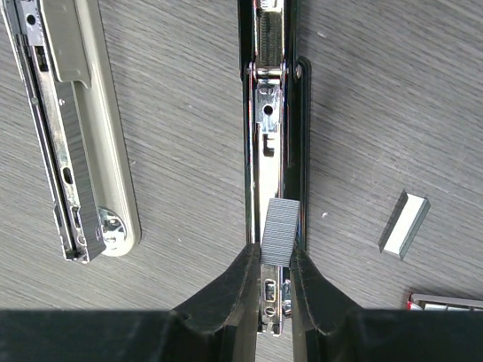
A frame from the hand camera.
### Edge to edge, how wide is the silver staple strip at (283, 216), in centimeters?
Roughly 1.3 centimetres.

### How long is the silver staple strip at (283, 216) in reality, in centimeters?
Roughly 2.6 centimetres.

